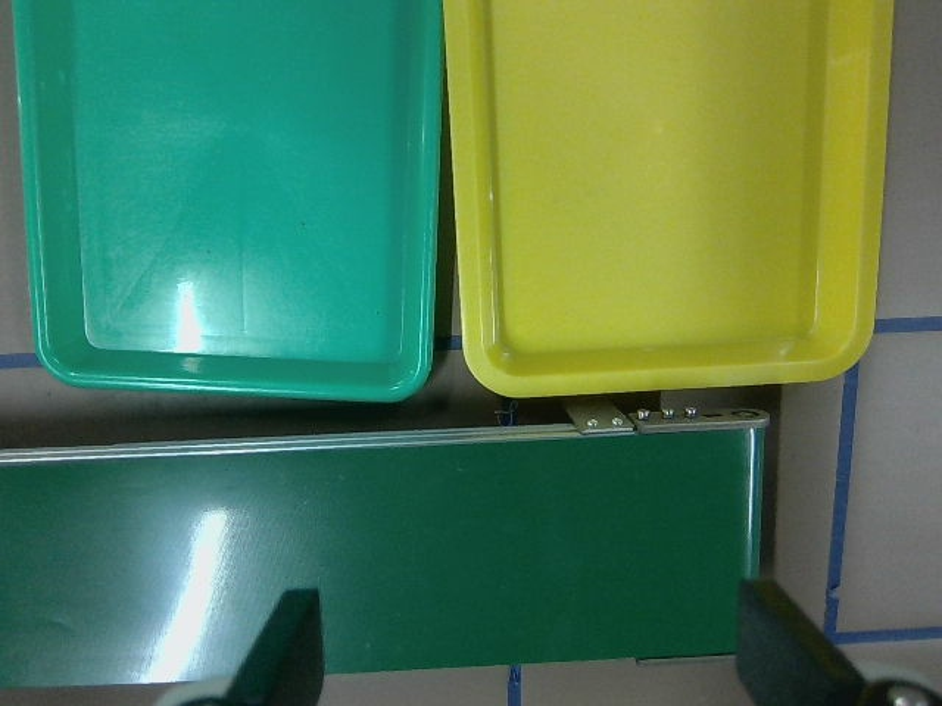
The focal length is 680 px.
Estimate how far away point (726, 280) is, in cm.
45.6
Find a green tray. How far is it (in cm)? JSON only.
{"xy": [230, 158], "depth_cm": 43.4}
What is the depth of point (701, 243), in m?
0.451
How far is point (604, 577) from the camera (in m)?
0.423
